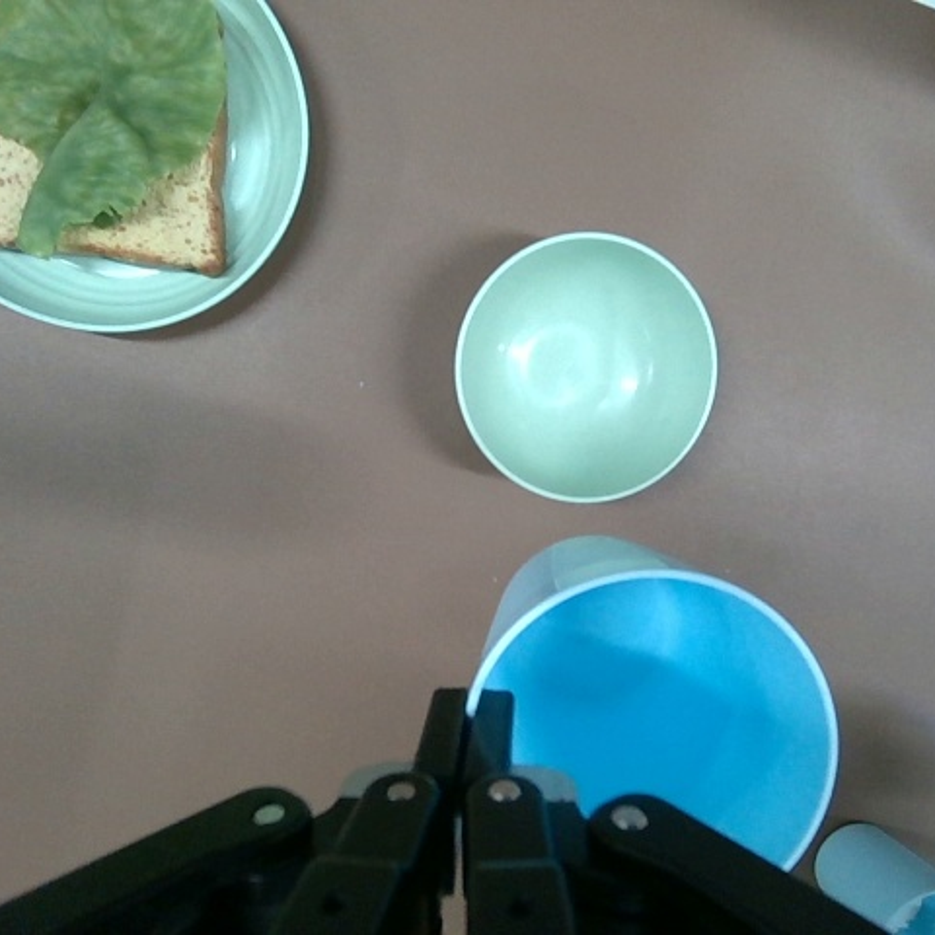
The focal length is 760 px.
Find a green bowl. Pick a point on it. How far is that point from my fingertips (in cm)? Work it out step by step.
Where the fingertips would meet: at (471, 761), depth ≈ 16.4 cm
Green bowl: at (585, 365), depth ≈ 42.3 cm
Forward = object depth − fingertip depth = 42.3 − 16.4 = 25.9 cm
Right of the fingertips ≈ 4.8 cm
Down from the fingertips ≈ -12.4 cm
Straight-line distance = √(forward² + right² + down²) = √(25.9² + 4.8² + (-12.4)²) = 29.1 cm
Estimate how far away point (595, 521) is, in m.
0.448
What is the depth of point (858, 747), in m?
0.498
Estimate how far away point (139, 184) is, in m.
0.350
